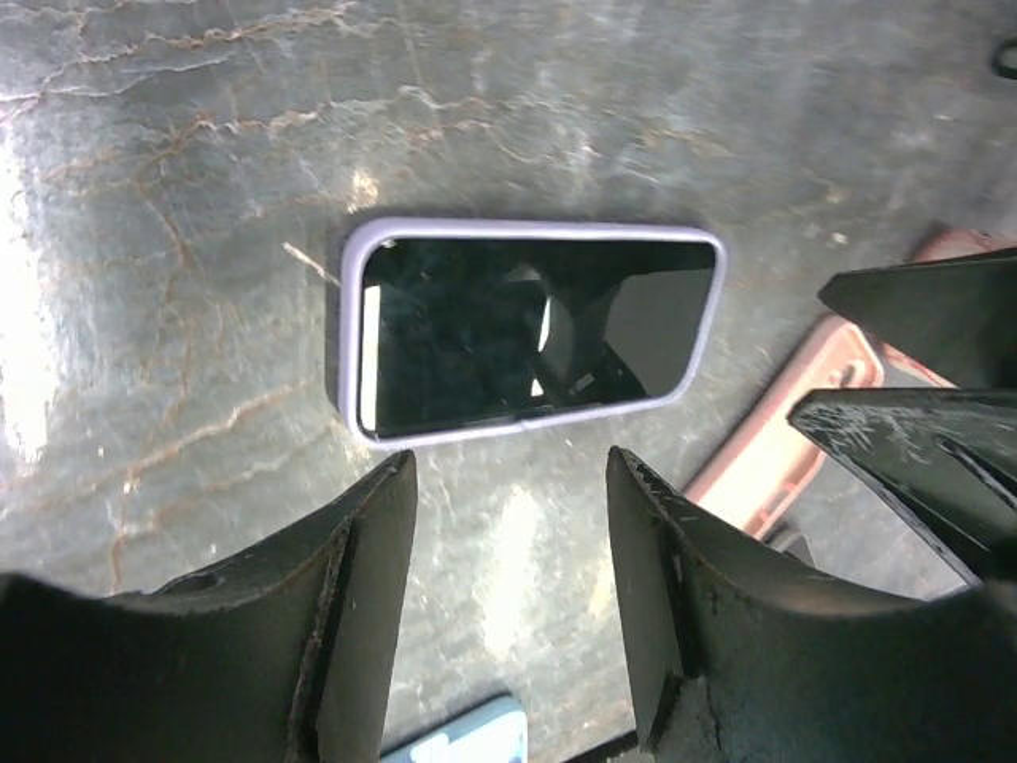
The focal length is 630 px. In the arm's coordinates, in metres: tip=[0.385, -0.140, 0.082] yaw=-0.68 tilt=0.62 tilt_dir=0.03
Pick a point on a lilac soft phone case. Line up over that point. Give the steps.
Lilac soft phone case: at (369, 237)
Where the gripper would land: (414, 358)
Offset right in the picture ~ -0.011 m
Offset up in the picture ~ 0.040 m
Picture right, in the arm's axes = (cos(yaw), sin(yaw)) = (cos(-0.68), sin(-0.68)) = (0.778, -0.629)
Picture up, in the arm's axes = (-sin(yaw), cos(yaw)) = (0.629, 0.778)
Move = offset right * picture right + offset up * picture up = -0.011 * (0.778, -0.629) + 0.040 * (0.629, 0.778) = (0.017, 0.038) m
Goal = tip + move = (0.385, -0.140) + (0.017, 0.038) = (0.402, -0.102) m
Length of the move = sqrt(0.017**2 + 0.038**2) = 0.042 m
Lined up before moving (within 0.02 m)? 0.042 >= 0.02, so no
